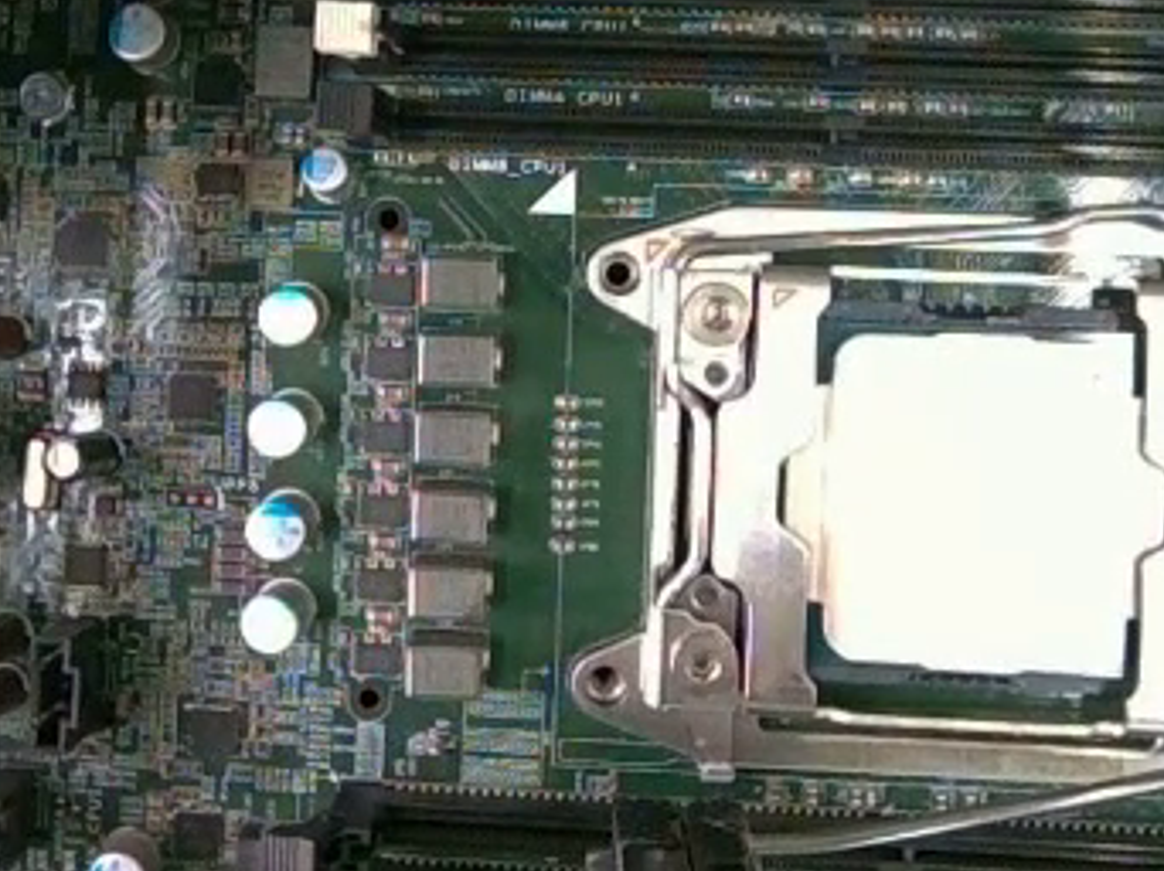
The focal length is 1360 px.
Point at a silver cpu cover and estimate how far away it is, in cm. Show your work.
Pixel: (971, 464)
Edge pixels: (960, 775), (969, 214)
Span in pixels = sqrt((969 - 960)^2 + (775 - 214)^2) = 561 px
Actual span ≈ 7.5 cm
Depth = focal length * actual span / span in pixels = 1360 * 7.5 / 561 = 18.2 cm
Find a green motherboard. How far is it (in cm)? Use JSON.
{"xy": [100, 192], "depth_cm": 19.1}
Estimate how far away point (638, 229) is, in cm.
18.6
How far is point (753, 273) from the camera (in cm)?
18.0
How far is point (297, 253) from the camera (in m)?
0.189
